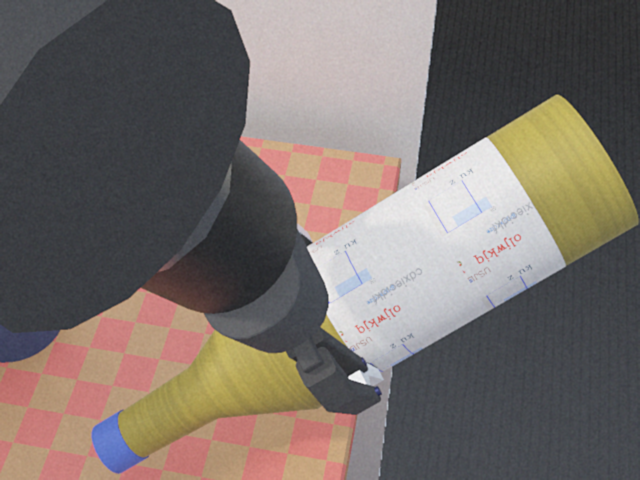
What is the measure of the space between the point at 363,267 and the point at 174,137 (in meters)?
0.227

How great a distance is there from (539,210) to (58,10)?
11.33 inches

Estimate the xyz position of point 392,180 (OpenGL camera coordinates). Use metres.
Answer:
(0.052, 0.042, -0.629)

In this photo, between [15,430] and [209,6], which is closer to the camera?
[209,6]

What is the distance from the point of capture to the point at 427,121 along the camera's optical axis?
6.100ft

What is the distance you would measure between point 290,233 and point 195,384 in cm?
17.1

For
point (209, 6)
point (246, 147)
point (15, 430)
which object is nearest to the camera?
point (209, 6)

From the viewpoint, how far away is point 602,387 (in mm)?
1494

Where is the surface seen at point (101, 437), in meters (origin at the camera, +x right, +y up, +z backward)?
(-0.117, -0.106, -0.473)

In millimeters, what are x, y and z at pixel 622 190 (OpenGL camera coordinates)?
(139, 23, -406)

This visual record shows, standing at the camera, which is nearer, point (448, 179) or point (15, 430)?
point (448, 179)

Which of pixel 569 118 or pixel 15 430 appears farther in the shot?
pixel 15 430

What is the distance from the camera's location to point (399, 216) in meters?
0.429

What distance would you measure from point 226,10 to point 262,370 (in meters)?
0.263

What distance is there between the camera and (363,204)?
2.023 feet

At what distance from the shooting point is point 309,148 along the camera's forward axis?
0.648m

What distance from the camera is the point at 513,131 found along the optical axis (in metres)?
0.427

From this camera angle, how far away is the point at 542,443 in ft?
4.712

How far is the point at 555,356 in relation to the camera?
153.0 centimetres

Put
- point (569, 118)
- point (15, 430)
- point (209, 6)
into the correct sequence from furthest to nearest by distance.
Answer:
point (15, 430) → point (569, 118) → point (209, 6)

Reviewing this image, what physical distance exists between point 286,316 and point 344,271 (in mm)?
111

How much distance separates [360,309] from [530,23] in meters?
1.763

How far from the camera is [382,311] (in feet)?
1.387
